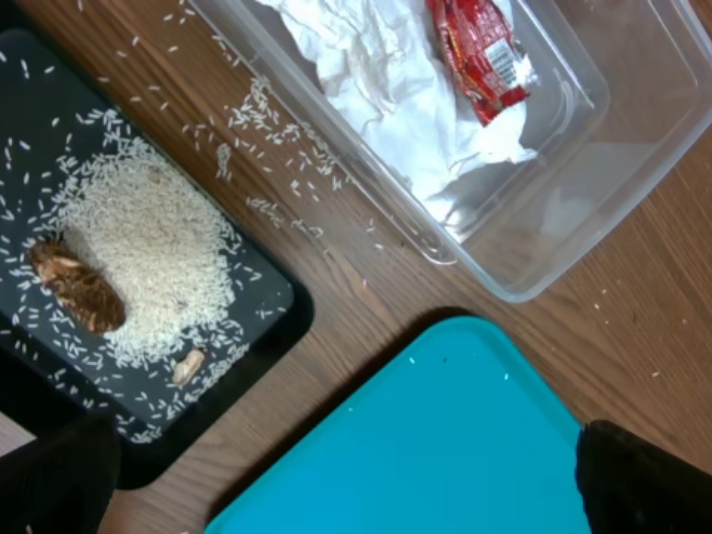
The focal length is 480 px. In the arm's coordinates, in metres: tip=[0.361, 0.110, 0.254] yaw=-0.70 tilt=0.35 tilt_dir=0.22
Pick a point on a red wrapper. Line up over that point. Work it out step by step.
Red wrapper: at (488, 61)
Spot straight below the gripper: (273, 255)
Gap right in the picture ≈ 0.140 m
Gap up in the picture ≈ 0.130 m
Picture right, in the arm's axes = (cos(yaw), sin(yaw)) = (cos(-0.70), sin(-0.70)) = (0.765, -0.644)
Picture up, in the arm's axes = (-sin(yaw), cos(yaw)) = (0.644, 0.765)
Move = gap right · picture right + gap up · picture up = 0.140 · (0.765, -0.644) + 0.130 · (0.644, 0.765) = (0.191, 0.009) m
New position = tip + move = (0.361, 0.110) + (0.191, 0.009) = (0.552, 0.119) m
Length of the move = √(0.191² + 0.009²) = 0.191 m
Already lined up (within 0.02 m)? 0.191 ≥ 0.02, so no
